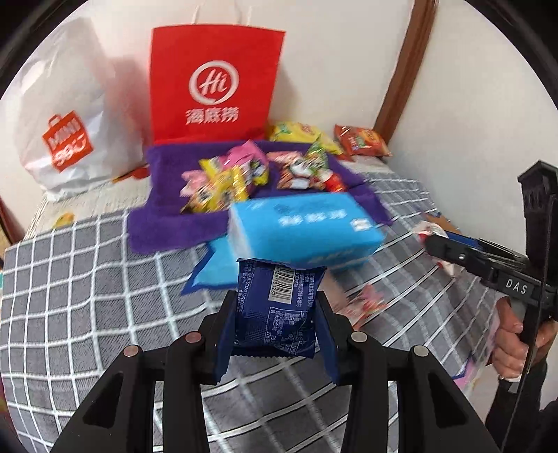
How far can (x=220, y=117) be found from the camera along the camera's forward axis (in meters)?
0.338

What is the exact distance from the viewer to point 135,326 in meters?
0.159

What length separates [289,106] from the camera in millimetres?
473

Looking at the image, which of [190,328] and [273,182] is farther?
[273,182]

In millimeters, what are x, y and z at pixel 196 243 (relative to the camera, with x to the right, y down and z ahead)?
(-90, 1, 232)

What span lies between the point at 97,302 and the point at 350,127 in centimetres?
70.0

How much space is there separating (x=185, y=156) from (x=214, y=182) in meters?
0.153

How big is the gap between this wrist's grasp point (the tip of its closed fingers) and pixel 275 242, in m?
0.065

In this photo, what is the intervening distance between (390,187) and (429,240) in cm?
32.9

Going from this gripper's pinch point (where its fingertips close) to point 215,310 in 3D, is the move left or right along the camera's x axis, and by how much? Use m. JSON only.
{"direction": "left", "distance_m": 0.056}

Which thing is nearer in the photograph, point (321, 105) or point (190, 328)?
point (190, 328)

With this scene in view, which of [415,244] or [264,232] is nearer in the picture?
[264,232]

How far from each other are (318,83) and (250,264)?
1.809 ft

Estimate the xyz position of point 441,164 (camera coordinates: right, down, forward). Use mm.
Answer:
(499, -235, 471)

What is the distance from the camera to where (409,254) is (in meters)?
0.291

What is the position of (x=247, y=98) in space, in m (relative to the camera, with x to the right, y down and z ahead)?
(-0.050, -0.263, 0.325)

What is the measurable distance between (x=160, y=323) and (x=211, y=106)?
1.144 ft

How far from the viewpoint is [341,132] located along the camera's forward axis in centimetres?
54.9

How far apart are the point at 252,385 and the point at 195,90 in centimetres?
41.5

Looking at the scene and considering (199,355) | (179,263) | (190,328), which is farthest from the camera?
(179,263)

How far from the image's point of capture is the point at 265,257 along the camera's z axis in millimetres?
176

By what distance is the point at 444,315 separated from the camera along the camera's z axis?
220mm

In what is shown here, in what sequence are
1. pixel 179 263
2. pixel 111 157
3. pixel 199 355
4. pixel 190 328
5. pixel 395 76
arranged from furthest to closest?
pixel 395 76
pixel 111 157
pixel 179 263
pixel 190 328
pixel 199 355

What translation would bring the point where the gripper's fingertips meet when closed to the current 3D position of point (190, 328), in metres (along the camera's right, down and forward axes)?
(-0.076, 0.043, 0.042)

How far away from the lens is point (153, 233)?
0.676ft

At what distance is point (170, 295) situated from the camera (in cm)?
19.1

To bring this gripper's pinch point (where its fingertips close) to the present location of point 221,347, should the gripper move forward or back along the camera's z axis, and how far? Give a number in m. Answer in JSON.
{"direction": "back", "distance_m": 0.058}
